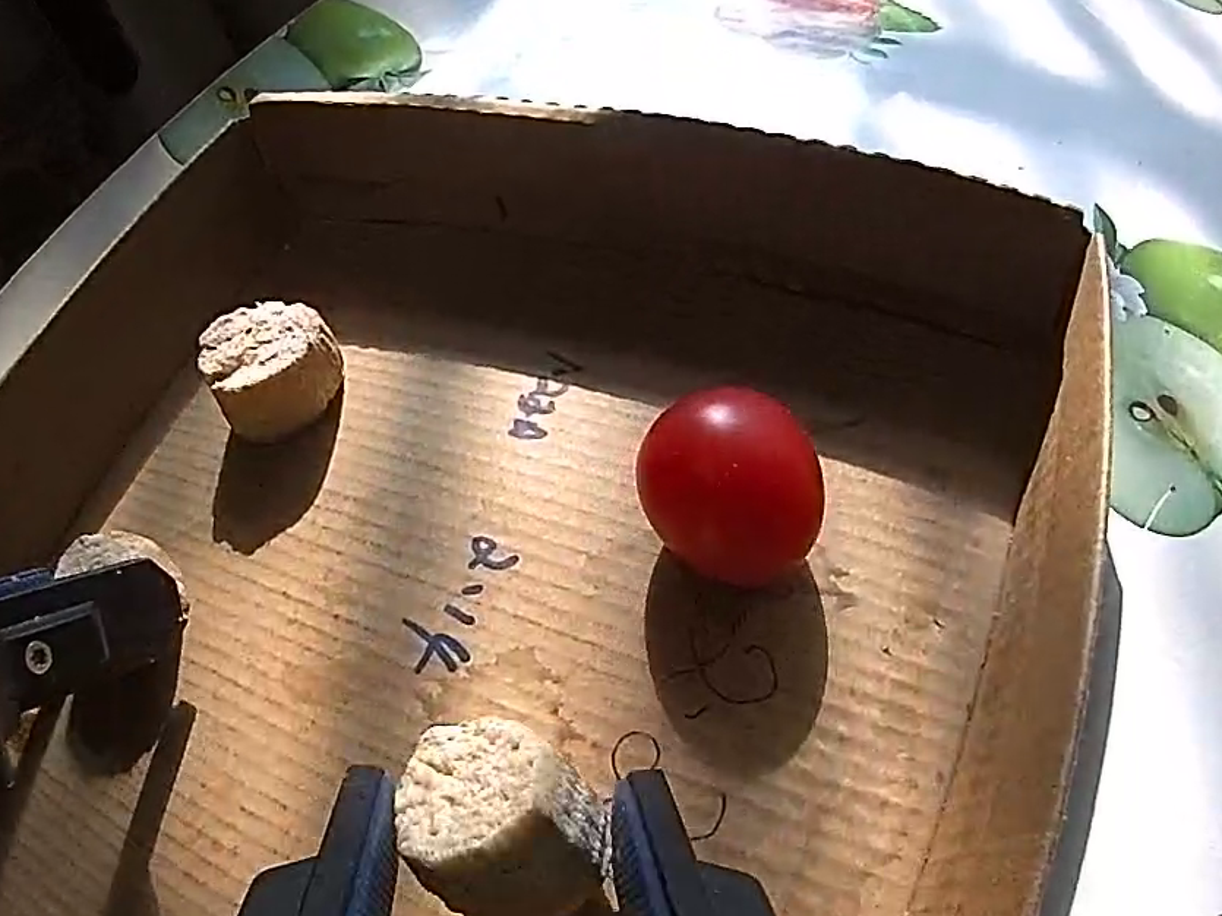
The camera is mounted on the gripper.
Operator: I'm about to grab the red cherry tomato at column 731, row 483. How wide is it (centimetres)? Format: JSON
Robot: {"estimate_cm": 3.0}
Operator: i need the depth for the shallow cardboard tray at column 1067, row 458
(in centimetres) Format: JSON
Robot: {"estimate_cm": 12.0}
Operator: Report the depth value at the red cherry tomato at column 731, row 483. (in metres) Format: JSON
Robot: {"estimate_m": 0.128}
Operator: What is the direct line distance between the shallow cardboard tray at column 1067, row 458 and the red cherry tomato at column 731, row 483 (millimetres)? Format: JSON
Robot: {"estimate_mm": 56}
